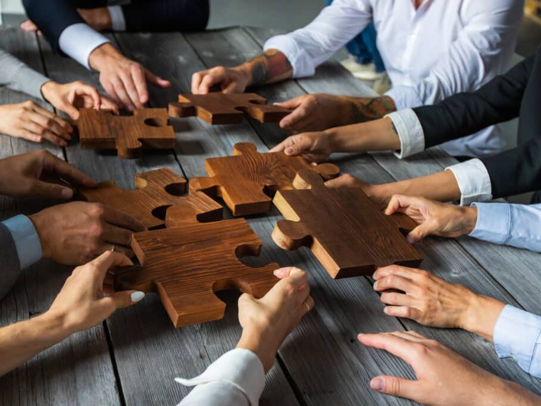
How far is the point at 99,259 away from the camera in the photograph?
98cm

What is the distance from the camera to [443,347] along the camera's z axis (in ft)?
3.31

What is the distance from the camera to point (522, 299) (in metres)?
1.22

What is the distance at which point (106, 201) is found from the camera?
126 cm

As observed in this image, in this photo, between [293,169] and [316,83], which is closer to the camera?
[293,169]

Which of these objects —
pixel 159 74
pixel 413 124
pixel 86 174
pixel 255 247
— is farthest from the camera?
pixel 159 74

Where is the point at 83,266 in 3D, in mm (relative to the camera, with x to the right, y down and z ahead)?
(-347, 117, 982)

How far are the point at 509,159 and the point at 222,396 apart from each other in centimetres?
108

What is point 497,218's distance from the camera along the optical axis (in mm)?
1361

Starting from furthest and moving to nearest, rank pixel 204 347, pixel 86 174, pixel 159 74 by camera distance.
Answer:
pixel 159 74 > pixel 86 174 > pixel 204 347

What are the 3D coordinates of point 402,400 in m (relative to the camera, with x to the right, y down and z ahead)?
(0.23, 0.34, 0.94)

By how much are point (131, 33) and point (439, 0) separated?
1.30 metres

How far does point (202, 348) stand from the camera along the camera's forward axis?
971 mm

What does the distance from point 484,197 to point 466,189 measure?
0.19 feet

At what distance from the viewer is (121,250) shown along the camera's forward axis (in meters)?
1.13

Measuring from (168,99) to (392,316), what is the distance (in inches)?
44.3

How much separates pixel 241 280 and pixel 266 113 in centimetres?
74

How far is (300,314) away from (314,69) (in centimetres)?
138

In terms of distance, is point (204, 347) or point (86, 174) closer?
point (204, 347)

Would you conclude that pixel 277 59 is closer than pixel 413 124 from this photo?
No

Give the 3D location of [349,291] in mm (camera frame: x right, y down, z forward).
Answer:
(170, 190, 1156)

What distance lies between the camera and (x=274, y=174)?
1.41m

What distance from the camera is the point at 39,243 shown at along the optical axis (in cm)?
109
